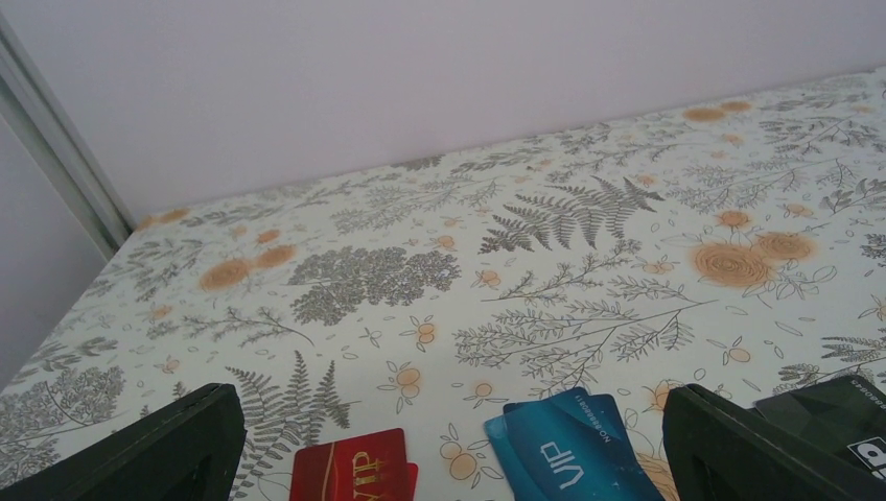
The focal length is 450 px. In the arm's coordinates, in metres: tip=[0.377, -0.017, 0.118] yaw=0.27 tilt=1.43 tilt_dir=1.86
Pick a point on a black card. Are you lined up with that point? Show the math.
Black card: pixel (832, 412)
Where the gripper would land if lowered straight down: below the image
Error right in the image ~ 0.152 m
Error up in the image ~ 0.066 m
Image right, in the arm's axes = (cos(yaw), sin(yaw)) = (cos(0.27), sin(0.27)) = (0.964, 0.267)
Image up, in the arm's axes = (-sin(yaw), cos(yaw)) = (-0.267, 0.964)
Move = error right * image right + error up * image up = 0.152 * (0.964, 0.267) + 0.066 * (-0.267, 0.964) = (0.129, 0.104) m
Target = tip + move = (0.377, -0.017) + (0.129, 0.104) = (0.506, 0.087) m
Length of the move = sqrt(0.129**2 + 0.104**2) = 0.166 m
Lined up (within 0.02 m)? 0.166 >= 0.02, so no
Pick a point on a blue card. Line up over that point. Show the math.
Blue card: pixel (558, 438)
Where the gripper would land if lowered straight down: below the image
Error right in the image ~ 0.032 m
Error up in the image ~ 0.065 m
Image right, in the arm's axes = (cos(yaw), sin(yaw)) = (cos(0.27), sin(0.27)) = (0.964, 0.267)
Image up, in the arm's axes = (-sin(yaw), cos(yaw)) = (-0.267, 0.964)
Move = error right * image right + error up * image up = 0.032 * (0.964, 0.267) + 0.065 * (-0.267, 0.964) = (0.013, 0.071) m
Target = tip + move = (0.377, -0.017) + (0.013, 0.071) = (0.390, 0.054) m
Length of the move = sqrt(0.013**2 + 0.071**2) = 0.072 m
Lined up before moving (within 0.02 m)? 0.072 >= 0.02, so no
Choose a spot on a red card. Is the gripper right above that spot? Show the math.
Red card: pixel (352, 469)
Where the gripper would land if lowered straight down: below the image
Error right in the image ~ -0.063 m
Error up in the image ~ 0.058 m
Image right, in the arm's axes = (cos(yaw), sin(yaw)) = (cos(0.27), sin(0.27)) = (0.964, 0.267)
Image up, in the arm's axes = (-sin(yaw), cos(yaw)) = (-0.267, 0.964)
Move = error right * image right + error up * image up = -0.063 * (0.964, 0.267) + 0.058 * (-0.267, 0.964) = (-0.076, 0.039) m
Target = tip + move = (0.377, -0.017) + (-0.076, 0.039) = (0.301, 0.022) m
Length of the move = sqrt((-0.076)**2 + 0.039**2) = 0.085 m
Lined up (within 0.02 m)? 0.085 >= 0.02, so no
